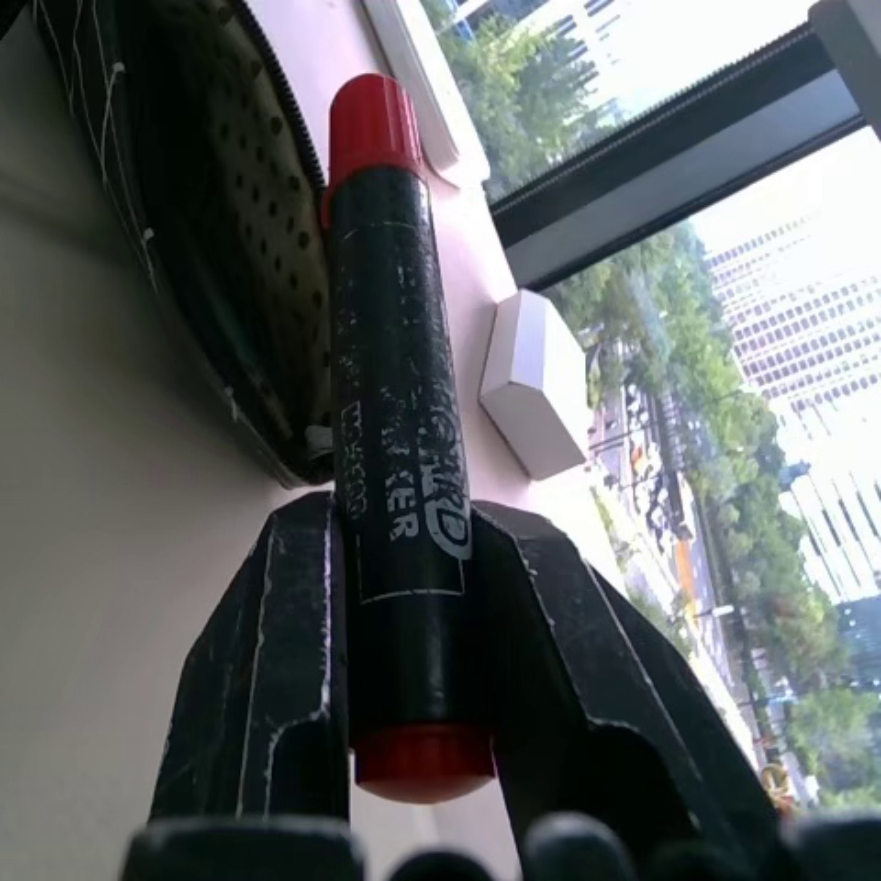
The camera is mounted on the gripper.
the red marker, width Around 1.7 cm, I'd say.
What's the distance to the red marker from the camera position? Depth: 9.1 cm.
